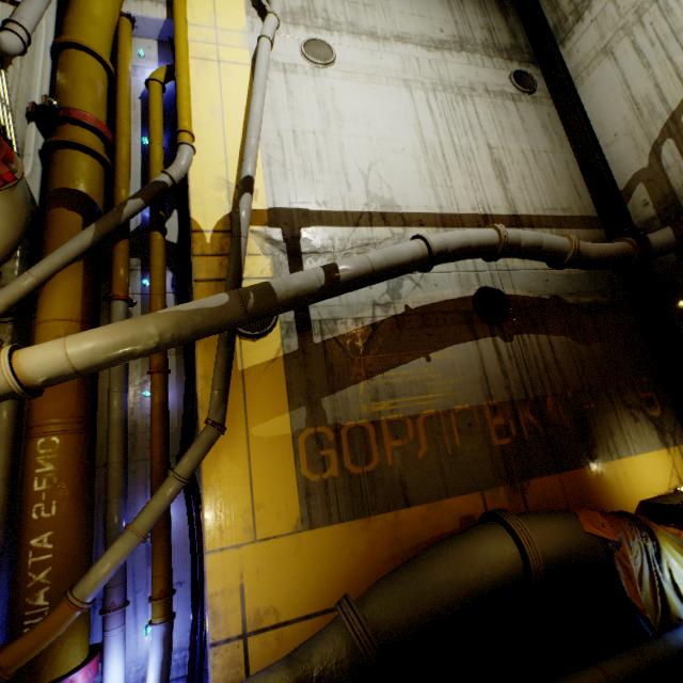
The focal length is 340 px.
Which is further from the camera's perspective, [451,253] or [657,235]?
[657,235]

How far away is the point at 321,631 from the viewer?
3.93 meters

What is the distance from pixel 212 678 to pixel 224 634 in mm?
451

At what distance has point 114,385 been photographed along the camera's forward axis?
4961 millimetres

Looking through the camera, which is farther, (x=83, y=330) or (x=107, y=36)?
(x=107, y=36)

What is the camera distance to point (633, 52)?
25.1ft

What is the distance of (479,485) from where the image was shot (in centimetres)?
577

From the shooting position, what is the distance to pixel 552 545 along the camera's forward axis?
4484 mm

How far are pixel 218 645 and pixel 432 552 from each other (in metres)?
2.98

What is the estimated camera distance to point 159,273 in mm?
5586

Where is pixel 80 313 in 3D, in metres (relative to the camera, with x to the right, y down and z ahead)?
(-3.78, -0.41, 4.95)

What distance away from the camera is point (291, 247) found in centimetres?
624

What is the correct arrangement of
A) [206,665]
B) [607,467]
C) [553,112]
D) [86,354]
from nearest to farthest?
1. [86,354]
2. [206,665]
3. [607,467]
4. [553,112]

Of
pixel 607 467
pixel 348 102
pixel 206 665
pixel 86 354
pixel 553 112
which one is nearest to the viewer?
pixel 86 354

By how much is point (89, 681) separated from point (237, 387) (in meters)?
3.73

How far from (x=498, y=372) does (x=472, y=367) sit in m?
0.57

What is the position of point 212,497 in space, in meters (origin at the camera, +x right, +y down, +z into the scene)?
(-1.81, 2.20, 4.81)

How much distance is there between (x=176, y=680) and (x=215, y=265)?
19.4 feet

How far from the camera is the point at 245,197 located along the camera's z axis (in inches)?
226

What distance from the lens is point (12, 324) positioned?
15.9ft

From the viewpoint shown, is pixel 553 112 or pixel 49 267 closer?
pixel 49 267

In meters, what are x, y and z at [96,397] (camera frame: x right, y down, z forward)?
(-3.56, 0.81, 4.96)

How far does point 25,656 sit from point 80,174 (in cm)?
629
